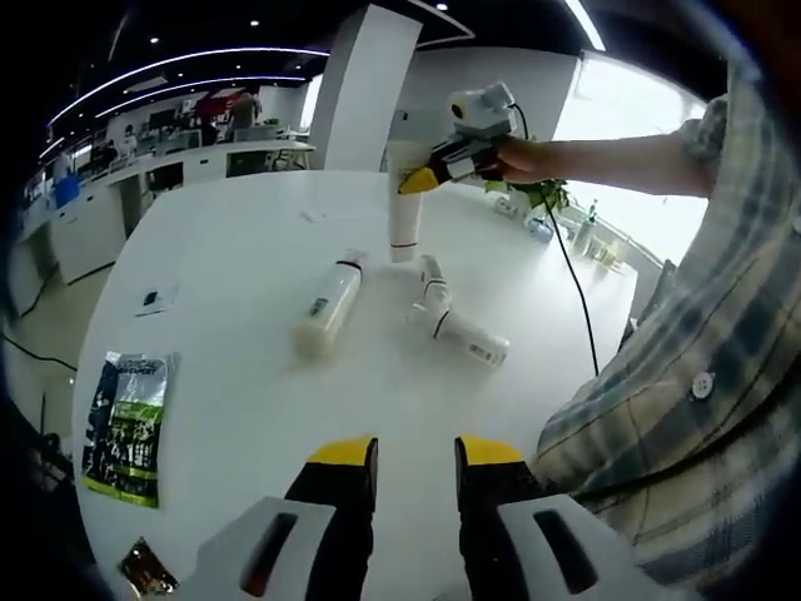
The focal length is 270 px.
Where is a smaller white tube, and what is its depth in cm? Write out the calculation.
Location: (446, 326)
Edges: (412, 309), (506, 356)
Span in pixels = sqrt((506 - 412)^2 + (356 - 309)^2) = 105 px
Actual span: about 11.9 cm
Distance from the camera = focal length * actual span / span in pixels = 270 * 11.9 / 105 = 30.6 cm
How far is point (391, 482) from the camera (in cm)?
16.7
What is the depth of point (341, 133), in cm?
206.4
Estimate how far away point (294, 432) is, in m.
0.18
